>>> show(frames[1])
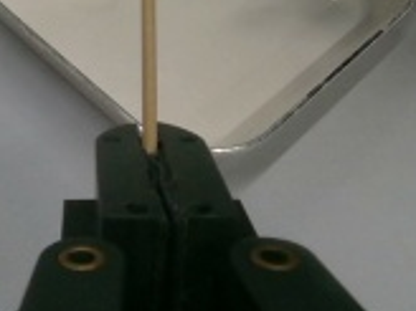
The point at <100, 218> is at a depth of 0.08m.
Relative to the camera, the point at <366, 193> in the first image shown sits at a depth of 0.20m.
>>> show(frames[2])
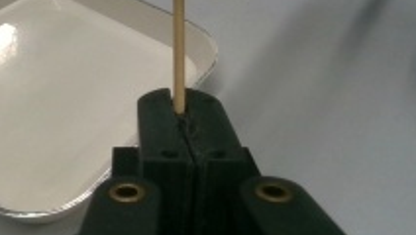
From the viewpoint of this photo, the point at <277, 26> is 0.29m away.
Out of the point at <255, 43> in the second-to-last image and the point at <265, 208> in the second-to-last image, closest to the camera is the point at <265, 208> in the second-to-last image.
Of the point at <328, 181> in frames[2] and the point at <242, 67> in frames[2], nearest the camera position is the point at <328, 181> in frames[2].
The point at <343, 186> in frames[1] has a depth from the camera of 0.20m.
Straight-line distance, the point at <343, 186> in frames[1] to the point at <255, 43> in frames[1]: 0.06m.
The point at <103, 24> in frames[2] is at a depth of 0.26m.
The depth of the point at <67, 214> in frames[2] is 0.16m.
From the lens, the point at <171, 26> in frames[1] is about 0.22m away.
